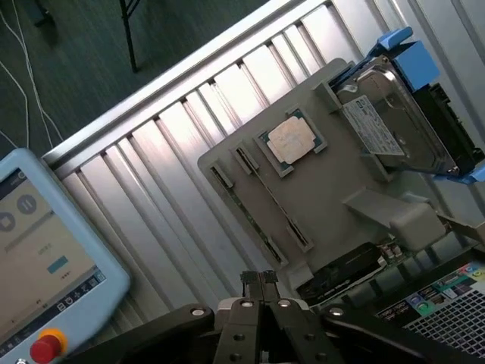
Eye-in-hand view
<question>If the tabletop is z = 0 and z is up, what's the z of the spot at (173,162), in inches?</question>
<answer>0.0</answer>
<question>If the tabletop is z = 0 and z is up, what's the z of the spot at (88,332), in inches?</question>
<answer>1.5</answer>
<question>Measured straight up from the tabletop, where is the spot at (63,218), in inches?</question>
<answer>1.3</answer>
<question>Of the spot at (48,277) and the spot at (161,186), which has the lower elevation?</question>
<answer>spot at (161,186)</answer>
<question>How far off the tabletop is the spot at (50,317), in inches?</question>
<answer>1.3</answer>
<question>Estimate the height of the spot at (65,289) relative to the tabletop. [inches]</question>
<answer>1.3</answer>
